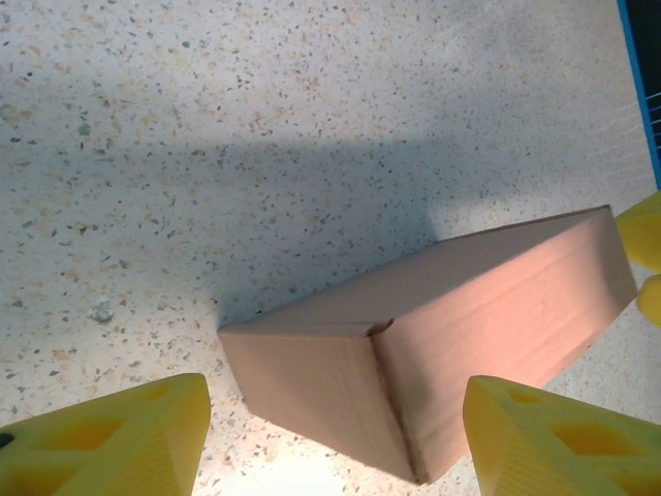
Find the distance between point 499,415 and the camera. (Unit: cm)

7.5 centimetres

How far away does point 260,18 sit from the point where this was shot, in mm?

209 millimetres

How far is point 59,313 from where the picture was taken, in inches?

5.6 inches

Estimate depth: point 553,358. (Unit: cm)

13.8 centimetres

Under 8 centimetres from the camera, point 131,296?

No

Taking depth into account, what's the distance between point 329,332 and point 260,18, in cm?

17.8 centimetres

